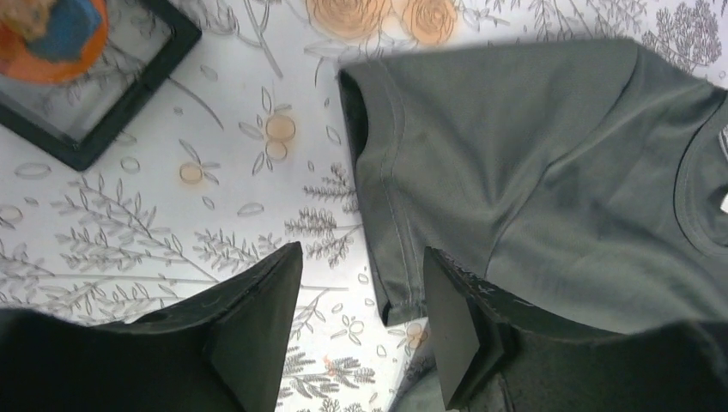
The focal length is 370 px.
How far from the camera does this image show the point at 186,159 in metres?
0.153

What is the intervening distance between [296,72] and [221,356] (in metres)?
0.124

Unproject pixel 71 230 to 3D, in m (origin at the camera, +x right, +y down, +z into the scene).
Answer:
(-0.118, 0.008, 0.146)

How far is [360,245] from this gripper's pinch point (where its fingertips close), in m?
0.042

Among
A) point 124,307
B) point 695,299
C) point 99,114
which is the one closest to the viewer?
point 99,114

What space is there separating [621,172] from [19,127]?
310 millimetres

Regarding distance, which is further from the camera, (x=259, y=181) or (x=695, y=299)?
(x=695, y=299)

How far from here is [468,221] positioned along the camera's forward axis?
209 millimetres

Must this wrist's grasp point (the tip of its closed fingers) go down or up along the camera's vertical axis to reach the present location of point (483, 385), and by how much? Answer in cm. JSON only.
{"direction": "down", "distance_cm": 1.7}

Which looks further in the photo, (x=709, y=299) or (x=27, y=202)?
(x=709, y=299)

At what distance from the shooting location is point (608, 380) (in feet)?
0.138

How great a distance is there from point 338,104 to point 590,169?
0.548 ft

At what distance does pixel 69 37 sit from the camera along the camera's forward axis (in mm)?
117

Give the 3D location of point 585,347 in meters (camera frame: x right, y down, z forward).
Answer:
(0.025, 0.016, 0.042)

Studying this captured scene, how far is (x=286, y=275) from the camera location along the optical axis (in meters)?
0.127

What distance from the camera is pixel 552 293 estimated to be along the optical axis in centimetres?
24.8

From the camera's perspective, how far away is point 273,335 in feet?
0.362

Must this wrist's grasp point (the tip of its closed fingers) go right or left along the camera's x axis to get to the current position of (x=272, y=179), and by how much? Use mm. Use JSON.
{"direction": "left", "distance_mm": 40}

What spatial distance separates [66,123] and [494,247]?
0.212 m

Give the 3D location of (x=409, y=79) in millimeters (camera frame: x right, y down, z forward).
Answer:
(21, -63, 176)

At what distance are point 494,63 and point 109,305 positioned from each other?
215 mm

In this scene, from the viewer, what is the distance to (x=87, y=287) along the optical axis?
0.153m

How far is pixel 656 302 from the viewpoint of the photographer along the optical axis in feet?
0.959

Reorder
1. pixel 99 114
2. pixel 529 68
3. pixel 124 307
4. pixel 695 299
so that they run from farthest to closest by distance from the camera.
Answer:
pixel 695 299, pixel 529 68, pixel 124 307, pixel 99 114

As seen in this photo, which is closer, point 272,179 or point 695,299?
point 272,179

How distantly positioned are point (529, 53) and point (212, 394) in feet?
0.682

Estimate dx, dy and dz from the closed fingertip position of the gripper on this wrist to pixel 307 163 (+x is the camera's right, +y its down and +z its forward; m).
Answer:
(-0.025, -0.040, 0.022)
